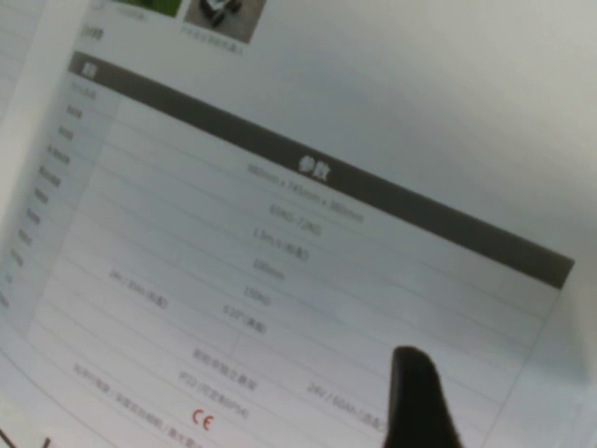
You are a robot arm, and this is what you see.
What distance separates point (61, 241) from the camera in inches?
Point (61, 241) sits about 8.1 inches away.

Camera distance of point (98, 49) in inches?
Point (98, 49) sits about 8.1 inches away.

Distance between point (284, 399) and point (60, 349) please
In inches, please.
I'd say 3.5 inches.

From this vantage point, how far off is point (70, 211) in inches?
The depth is 8.1 inches.

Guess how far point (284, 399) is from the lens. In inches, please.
Approximately 6.6 inches.

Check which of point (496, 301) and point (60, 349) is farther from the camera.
Point (60, 349) is more distant.

